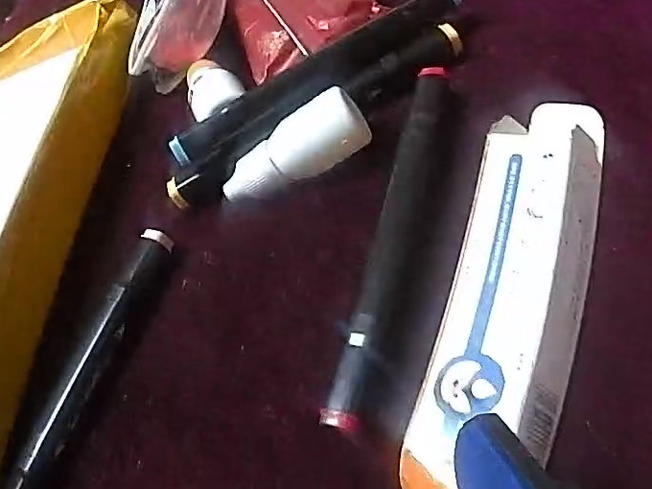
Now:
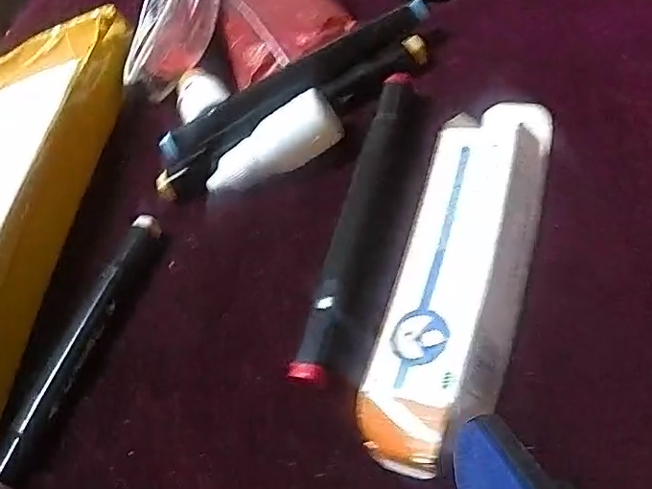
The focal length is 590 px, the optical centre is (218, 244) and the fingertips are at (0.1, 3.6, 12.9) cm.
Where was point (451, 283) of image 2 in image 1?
[503, 323]
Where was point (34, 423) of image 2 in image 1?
[39, 460]
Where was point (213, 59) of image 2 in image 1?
[224, 48]
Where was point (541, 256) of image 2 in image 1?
[598, 283]
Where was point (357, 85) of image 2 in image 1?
[385, 80]
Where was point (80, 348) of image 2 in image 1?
[85, 380]
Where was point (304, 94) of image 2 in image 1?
[327, 92]
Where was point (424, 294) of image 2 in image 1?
[472, 335]
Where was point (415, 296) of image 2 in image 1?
[462, 338]
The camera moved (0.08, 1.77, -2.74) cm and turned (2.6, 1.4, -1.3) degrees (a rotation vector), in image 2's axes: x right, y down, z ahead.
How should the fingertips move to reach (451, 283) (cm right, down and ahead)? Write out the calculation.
In image 1: (503, 323)
Lens distortion: large, but it has little effect on this depth
With the camera's turn undone = (503, 323) rotated by (-2.6, -1.4, 1.3) degrees = (485, 356)
Disparity in y = 356 − 283 = 73 px
Pixels from centre = 356 − 244 = 112 px
Depth = (focal length × move down − pixels from centre × move ahead) / disparity = (590 × 1.77 − 112 × (-2.74)) / 73 = (1044.3 − (-306.88)) / 73 = 1351.18 / 73 = 18.5 cm
Right of the camera ≈ 7.7 cm
Down from the camera ≈ 1.3 cm
Offset = (right, down, depth) − fingertips = (7.7, 1.3, 18.5) − (0.1, 3.6, 12.9) = (7.6, -2.3, 5.6) cm
Between the fingers? no
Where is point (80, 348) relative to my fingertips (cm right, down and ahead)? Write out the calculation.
In image 1: (85, 380)
Lens distortion: small
With the camera's turn undone = (85, 380) rotated by (-2.6, -1.4, 1.3) degrees = (65, 406)
Disparity in y = 406 − 348 = 58 px
Pixels from centre = 406 − 244 = 162 px
Depth = (focal length × move down − pixels from centre × move ahead) / disparity = (590 × 1.77 − 162 × (-2.74)) / 58 = (1044.3 − (-443.88)) / 58 = 1488.18 / 58 = 25.7 cm
Right of the camera ≈ -6.2 cm
Down from the camera ≈ 4.6 cm
Offset = (right, down, depth) − fingertips = (-6.2, 4.6, 25.7) − (0.1, 3.6, 12.9) = (-6.3, 1.0, 12.8) cm
Between the fingers? no
